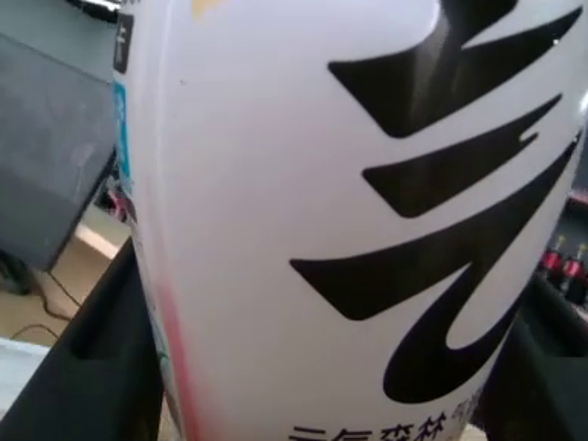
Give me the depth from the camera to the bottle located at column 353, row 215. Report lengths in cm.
From where the picture was taken, the bottle located at column 353, row 215 is about 6.0 centimeters away.
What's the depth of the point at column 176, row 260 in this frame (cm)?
The z-distance from the camera to the point at column 176, row 260 is 6.4 centimeters.
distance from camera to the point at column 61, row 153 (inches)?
In camera coordinates, the point at column 61, row 153 has a depth of 28.1 inches.
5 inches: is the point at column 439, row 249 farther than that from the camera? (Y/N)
N
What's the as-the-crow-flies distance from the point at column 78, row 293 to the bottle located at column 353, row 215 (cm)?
The bottle located at column 353, row 215 lies at a distance from the point at column 78, row 293 of about 84.6 centimeters.
